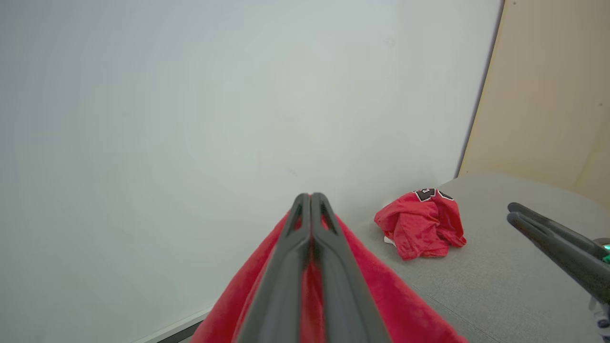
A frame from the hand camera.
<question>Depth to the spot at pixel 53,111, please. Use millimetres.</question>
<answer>352 mm</answer>
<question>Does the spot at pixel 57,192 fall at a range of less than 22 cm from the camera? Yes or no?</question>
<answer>No</answer>
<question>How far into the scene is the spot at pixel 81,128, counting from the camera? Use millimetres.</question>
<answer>382 mm</answer>
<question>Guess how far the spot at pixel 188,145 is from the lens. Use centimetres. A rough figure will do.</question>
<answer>50 cm</answer>
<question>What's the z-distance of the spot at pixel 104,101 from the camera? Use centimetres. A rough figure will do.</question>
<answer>39 cm</answer>
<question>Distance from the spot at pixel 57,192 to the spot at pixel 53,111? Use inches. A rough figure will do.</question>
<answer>6 in</answer>
